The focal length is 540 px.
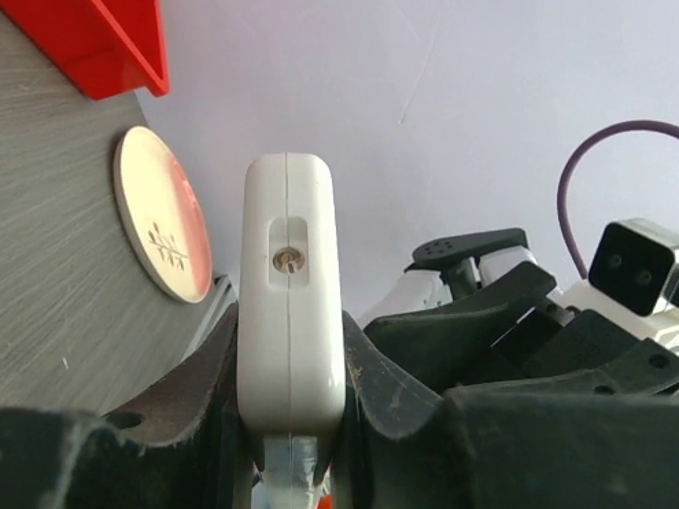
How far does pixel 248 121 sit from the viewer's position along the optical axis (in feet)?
2.315

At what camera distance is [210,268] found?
681 mm

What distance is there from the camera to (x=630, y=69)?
69.2 cm

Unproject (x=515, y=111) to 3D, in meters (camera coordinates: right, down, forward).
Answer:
(0.226, -0.184, 0.709)

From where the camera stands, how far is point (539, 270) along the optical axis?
0.310 metres

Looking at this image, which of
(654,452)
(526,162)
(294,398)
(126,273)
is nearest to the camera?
(654,452)

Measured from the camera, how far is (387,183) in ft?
2.423

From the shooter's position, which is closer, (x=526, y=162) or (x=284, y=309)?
(x=284, y=309)

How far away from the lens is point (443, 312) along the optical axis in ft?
0.910

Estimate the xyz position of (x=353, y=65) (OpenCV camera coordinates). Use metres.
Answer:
(0.017, -0.240, 0.686)

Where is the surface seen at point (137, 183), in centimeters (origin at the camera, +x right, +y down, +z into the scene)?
(-21.2, -7.5, 55.2)

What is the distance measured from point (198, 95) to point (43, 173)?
1.066 ft

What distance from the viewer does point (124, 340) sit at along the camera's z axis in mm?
452

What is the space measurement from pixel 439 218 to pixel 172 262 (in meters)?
0.372

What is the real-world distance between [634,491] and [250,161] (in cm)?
71.9

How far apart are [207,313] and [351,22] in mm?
404

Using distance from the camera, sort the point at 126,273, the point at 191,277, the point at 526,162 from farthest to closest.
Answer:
1. the point at 526,162
2. the point at 191,277
3. the point at 126,273

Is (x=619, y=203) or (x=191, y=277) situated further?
(x=619, y=203)

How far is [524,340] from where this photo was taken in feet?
0.995

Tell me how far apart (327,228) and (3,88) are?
40.7 centimetres

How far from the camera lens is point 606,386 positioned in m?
0.239

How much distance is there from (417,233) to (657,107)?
1.116 ft

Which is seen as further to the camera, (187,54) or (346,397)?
(187,54)
